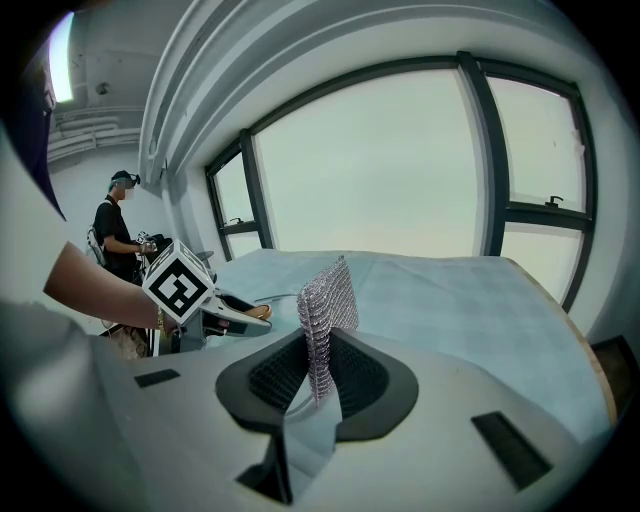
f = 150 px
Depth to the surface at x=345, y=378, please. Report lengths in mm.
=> I'd say 81 mm.
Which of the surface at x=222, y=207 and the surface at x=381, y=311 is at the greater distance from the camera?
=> The surface at x=222, y=207, it's more distant.
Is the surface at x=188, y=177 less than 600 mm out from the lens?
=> No.
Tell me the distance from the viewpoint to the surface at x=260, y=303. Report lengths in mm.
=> Looks like 400 mm.
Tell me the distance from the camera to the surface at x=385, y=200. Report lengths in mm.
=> Estimated at 835 mm.
